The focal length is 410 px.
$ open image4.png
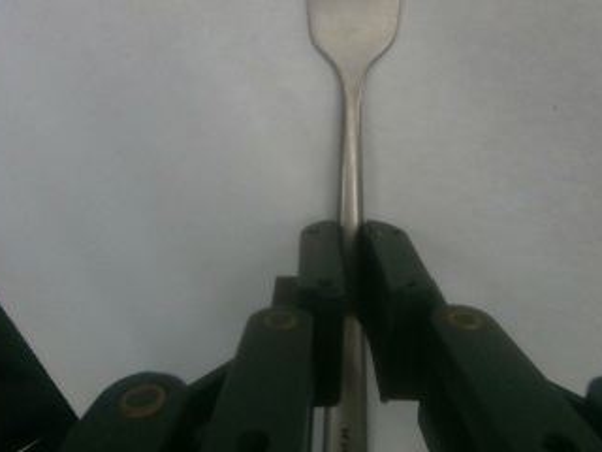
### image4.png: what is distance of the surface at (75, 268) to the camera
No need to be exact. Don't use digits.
twelve centimetres

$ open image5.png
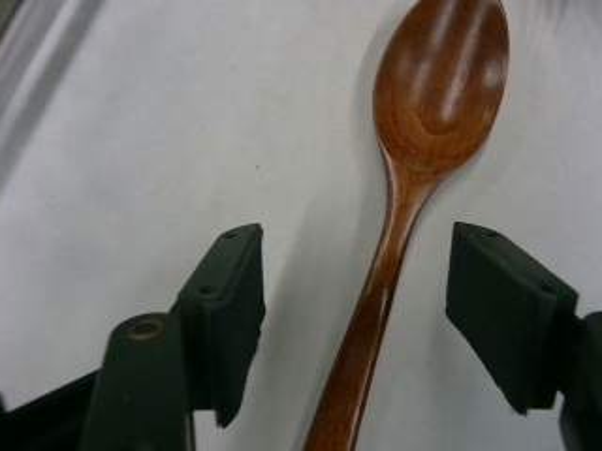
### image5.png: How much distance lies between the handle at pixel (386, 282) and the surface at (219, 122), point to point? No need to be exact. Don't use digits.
eight centimetres

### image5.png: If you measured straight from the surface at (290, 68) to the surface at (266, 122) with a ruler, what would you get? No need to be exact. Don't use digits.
two centimetres

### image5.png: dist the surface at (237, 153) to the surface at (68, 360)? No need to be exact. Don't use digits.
nine centimetres

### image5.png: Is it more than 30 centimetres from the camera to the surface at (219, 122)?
nope

